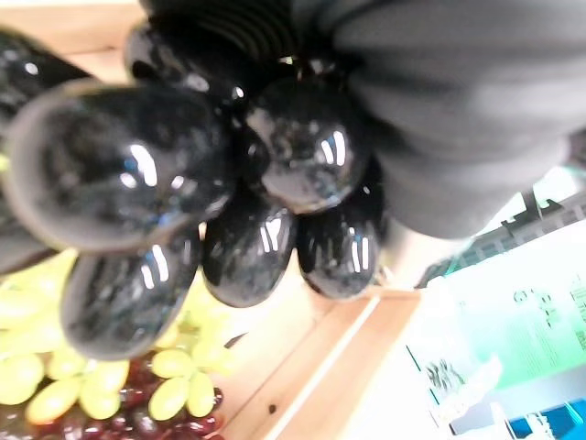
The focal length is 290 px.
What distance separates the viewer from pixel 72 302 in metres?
0.060

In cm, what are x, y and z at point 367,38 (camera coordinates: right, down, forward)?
(1.1, -3.3, 4.8)

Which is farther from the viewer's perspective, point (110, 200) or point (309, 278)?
point (309, 278)

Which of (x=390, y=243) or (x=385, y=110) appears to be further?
(x=390, y=243)

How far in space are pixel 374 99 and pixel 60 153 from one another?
53 millimetres

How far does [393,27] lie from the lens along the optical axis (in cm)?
4.5

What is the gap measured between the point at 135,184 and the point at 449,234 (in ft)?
0.227

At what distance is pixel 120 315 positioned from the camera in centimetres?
6.0

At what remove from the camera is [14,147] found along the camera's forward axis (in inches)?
1.81

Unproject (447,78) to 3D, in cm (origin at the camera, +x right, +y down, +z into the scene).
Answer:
(2.4, -2.5, 4.6)

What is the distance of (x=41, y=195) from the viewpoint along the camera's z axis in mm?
45

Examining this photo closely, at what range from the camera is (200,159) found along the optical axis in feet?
0.177

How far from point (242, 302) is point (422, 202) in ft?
0.162

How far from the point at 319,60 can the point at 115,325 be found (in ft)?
0.232

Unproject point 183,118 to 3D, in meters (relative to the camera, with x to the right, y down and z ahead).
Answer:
(-0.021, -0.022, 0.053)

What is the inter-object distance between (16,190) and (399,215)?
0.248ft

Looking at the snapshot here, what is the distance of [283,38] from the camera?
0.064m

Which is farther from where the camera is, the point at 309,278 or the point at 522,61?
the point at 309,278

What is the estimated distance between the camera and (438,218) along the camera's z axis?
0.068 metres

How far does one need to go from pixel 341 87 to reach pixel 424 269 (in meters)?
0.057

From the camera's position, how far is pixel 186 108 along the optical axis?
0.054 meters
